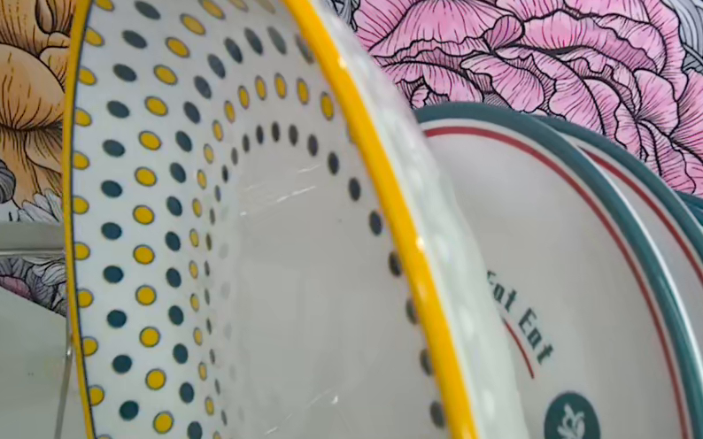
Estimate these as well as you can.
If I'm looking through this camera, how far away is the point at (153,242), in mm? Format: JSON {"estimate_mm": 209}
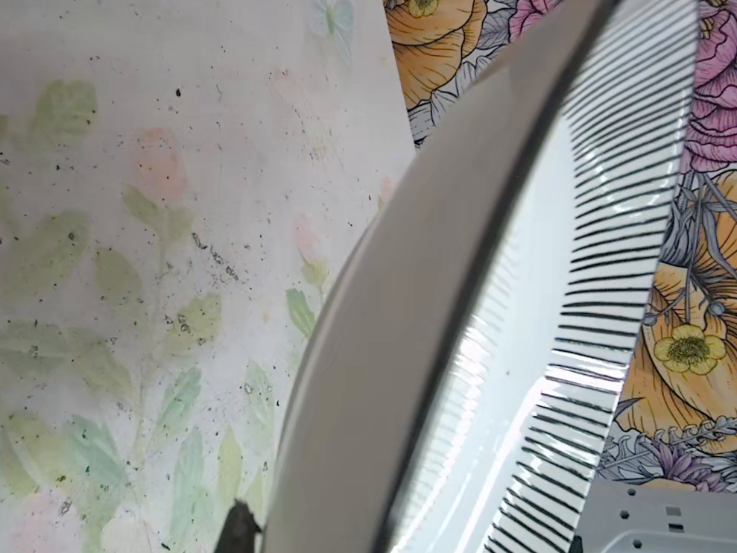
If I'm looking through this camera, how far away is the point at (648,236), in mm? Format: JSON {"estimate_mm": 186}
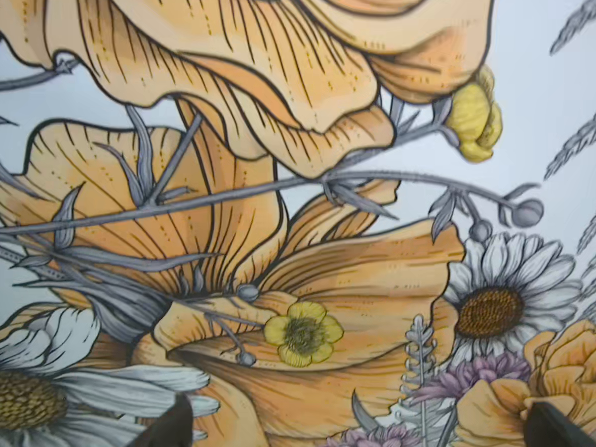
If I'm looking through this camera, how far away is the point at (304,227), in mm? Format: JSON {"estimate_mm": 212}
